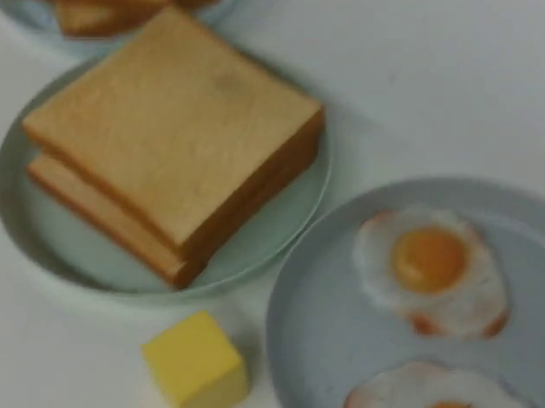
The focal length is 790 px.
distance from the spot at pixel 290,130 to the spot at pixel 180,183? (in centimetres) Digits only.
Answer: 7
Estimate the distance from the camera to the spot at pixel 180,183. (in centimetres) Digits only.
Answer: 42
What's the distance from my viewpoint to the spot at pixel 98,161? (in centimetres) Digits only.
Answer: 43
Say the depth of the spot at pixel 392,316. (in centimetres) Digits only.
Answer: 41
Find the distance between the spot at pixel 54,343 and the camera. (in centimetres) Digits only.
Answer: 42
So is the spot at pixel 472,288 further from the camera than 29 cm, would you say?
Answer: Yes
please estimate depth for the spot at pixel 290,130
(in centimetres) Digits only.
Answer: 44
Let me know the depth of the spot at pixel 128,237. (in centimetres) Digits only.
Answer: 43
